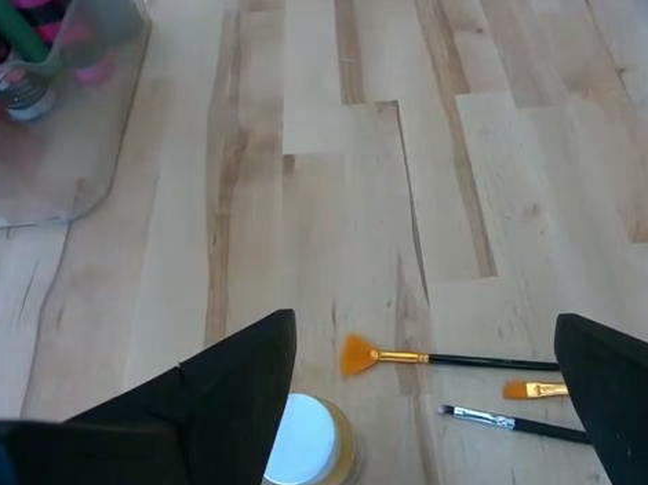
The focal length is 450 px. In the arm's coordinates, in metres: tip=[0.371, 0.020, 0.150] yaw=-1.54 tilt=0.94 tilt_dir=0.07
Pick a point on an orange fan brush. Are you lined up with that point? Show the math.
Orange fan brush: at (383, 357)
Going straight down, the gripper lands at: (422, 442)
Offset right in the image: about -0.020 m
Offset up in the image: about 0.043 m
Image right, in the arm's axes = (cos(yaw), sin(yaw)) = (cos(-1.54), sin(-1.54)) = (0.031, -1.000)
Image up, in the arm's axes = (-sin(yaw), cos(yaw)) = (1.000, 0.031)
Move = offset right * image right + offset up * image up = -0.020 * (0.031, -1.000) + 0.043 * (1.000, 0.031) = (0.042, 0.021) m
New position = tip + move = (0.371, 0.020) + (0.042, 0.021) = (0.413, 0.041) m
Length of the move = sqrt(0.042^2 + 0.021^2) = 0.047 m
Lined up (within 0.02 m)? 0.047 >= 0.02, so no
